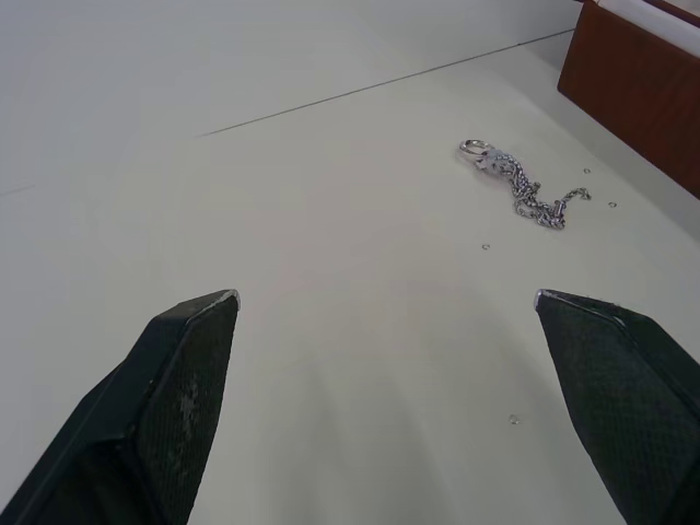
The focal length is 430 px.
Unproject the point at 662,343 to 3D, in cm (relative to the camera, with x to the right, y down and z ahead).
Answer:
(5.0, 1.3, 6.8)

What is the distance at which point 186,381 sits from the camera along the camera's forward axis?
7.0 cm

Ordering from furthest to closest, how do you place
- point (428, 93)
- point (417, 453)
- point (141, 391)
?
1. point (428, 93)
2. point (417, 453)
3. point (141, 391)

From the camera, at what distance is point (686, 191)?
20.6 centimetres

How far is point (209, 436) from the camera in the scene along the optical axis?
8.0 cm

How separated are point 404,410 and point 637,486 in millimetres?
95

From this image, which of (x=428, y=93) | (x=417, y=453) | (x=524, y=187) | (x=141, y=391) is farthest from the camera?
(x=428, y=93)

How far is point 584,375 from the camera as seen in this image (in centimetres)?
8.1

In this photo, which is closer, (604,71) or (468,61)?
(604,71)

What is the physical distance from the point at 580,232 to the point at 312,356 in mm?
134

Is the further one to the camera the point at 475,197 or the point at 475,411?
the point at 475,197

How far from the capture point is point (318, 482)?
0.143 m

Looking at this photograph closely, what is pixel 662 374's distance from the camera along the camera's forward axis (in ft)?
0.204

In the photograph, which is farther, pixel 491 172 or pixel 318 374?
pixel 491 172

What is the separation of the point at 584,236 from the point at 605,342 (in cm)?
13.9

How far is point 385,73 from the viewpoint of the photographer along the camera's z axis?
29.3 centimetres

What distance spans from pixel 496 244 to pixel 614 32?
0.128m

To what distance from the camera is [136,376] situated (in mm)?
63

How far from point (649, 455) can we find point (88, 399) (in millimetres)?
83

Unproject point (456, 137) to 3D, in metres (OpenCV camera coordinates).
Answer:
(0.061, -0.072, 0.246)

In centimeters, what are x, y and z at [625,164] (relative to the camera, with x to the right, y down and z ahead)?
(14.3, -5.1, 22.0)

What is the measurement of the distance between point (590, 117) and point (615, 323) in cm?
21.7

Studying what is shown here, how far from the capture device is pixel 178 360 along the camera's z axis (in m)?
0.067
